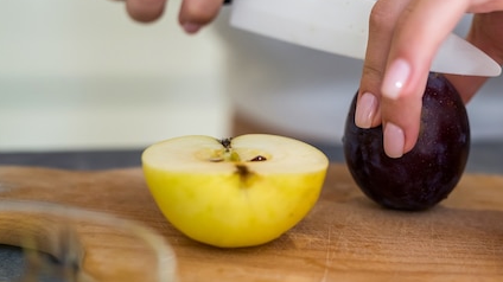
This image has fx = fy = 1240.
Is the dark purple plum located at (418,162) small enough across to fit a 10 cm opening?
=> yes
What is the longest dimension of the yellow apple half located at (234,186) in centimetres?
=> 6.2 cm
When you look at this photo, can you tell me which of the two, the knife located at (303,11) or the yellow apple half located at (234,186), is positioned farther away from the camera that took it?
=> the knife
